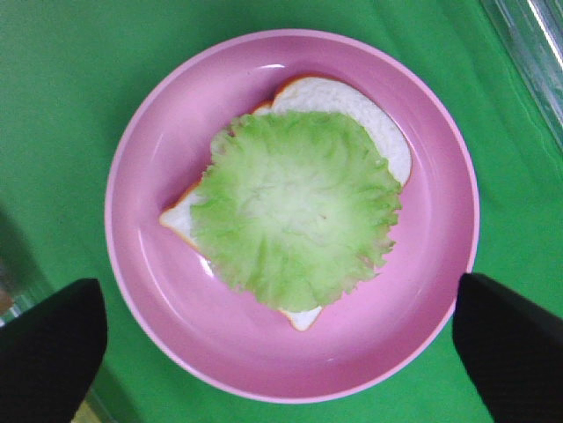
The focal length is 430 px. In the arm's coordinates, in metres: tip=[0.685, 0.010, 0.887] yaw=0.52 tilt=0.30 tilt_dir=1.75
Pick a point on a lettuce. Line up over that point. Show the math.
Lettuce: pixel (295, 207)
Going straight down, the gripper lands at: (252, 231)
Offset right in the picture ~ 0.024 m
Offset up in the picture ~ 0.013 m
Picture right, in the arm's axes = (cos(yaw), sin(yaw)) = (cos(0.52), sin(0.52)) = (0.868, 0.497)
Picture up, in the arm's axes = (-sin(yaw), cos(yaw)) = (-0.497, 0.868)
Move = offset right * picture right + offset up * picture up = 0.024 * (0.868, 0.497) + 0.013 * (-0.497, 0.868) = (0.014, 0.023) m
New position = tip + move = (0.685, 0.010) + (0.014, 0.023) = (0.699, 0.033) m
Length of the move = sqrt(0.014**2 + 0.023**2) = 0.027 m
Lined up to begin with (within 0.02 m)? 0.027 >= 0.02, so no
